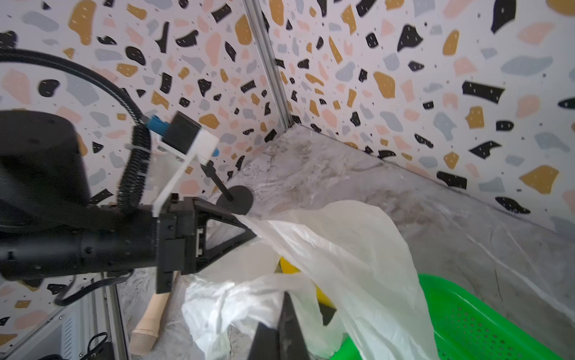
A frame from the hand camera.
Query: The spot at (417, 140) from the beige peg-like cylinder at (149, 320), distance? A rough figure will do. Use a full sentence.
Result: Going straight from the spot at (417, 140) to the beige peg-like cylinder at (149, 320) covers 68cm.
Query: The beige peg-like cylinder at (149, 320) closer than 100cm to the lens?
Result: Yes.
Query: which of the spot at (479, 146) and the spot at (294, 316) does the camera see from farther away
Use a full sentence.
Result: Comparing the spot at (479, 146) with the spot at (294, 316), the object at greater depth is the spot at (479, 146).
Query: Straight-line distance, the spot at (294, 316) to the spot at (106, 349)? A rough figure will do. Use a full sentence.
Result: Between the spot at (294, 316) and the spot at (106, 349), the distance is 62cm.
